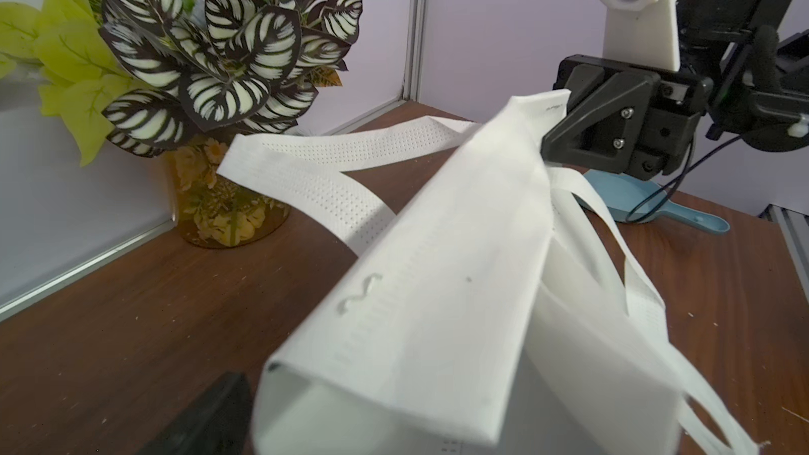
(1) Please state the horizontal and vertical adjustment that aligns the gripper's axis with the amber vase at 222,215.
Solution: Shift 21cm left and 12cm down.
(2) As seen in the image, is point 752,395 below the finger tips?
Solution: Yes.
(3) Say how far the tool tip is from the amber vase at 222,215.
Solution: 37cm away.
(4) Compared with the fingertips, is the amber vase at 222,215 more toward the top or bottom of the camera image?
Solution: The amber vase at 222,215 is nearer the top of the camera image than the fingertips.
